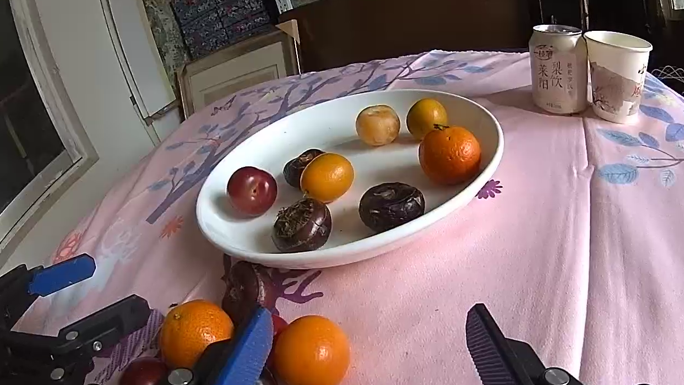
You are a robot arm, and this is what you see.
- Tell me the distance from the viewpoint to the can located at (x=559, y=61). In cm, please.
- about 27 centimeters
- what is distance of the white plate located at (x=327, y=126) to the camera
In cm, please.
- about 37 centimeters
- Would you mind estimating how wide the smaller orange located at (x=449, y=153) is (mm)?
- about 44 millimeters
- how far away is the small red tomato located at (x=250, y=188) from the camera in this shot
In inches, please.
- about 10 inches
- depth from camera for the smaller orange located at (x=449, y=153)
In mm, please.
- about 222 millimeters
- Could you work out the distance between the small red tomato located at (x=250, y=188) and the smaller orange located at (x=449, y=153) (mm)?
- about 150 millimeters
